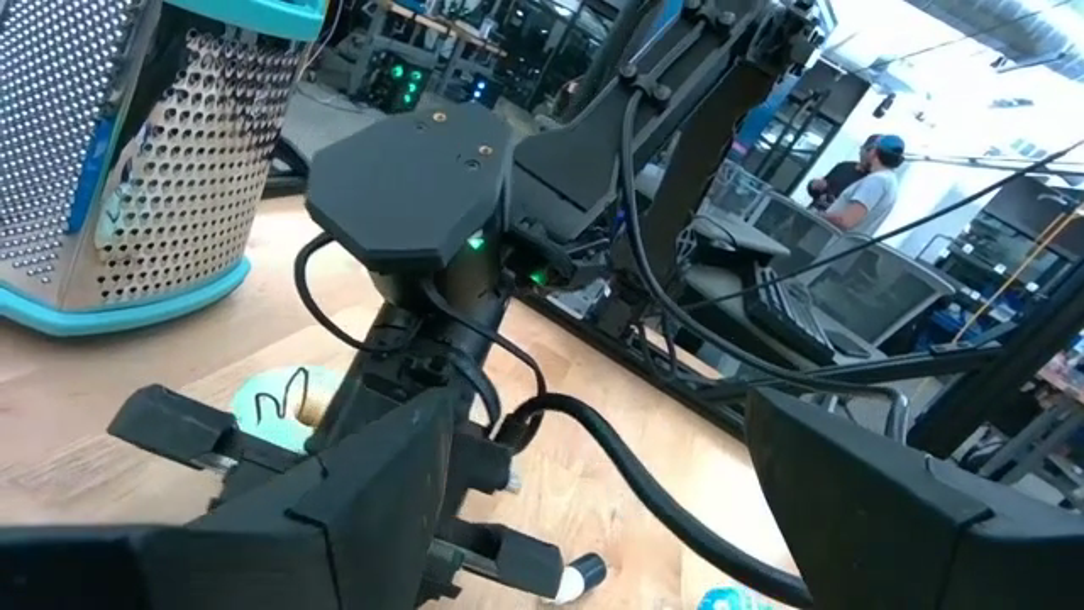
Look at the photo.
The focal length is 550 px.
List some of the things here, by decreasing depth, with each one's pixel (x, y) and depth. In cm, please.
blue plastic object: [31, 314], 27.0 cm
perforated metal basket: [138, 138], 25.4 cm
blue plastic object: [95, 161], 25.1 cm

